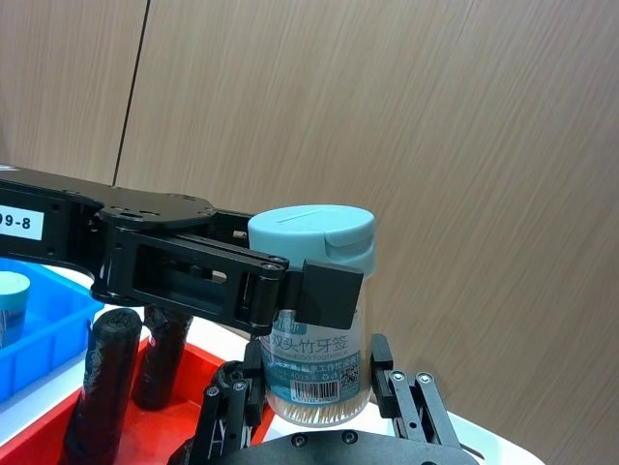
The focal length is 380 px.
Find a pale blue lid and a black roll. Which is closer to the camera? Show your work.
Pale blue lid: pixel (325, 232), depth ≈ 11.5 cm
Black roll: pixel (95, 425), depth ≈ 33.2 cm
Compare the depths: 11.5 < 33.2
Closer: pale blue lid
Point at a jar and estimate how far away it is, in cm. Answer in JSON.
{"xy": [316, 365], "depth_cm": 13.2}
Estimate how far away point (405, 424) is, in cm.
12.0
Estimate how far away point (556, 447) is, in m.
0.534
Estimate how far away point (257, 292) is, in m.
0.106
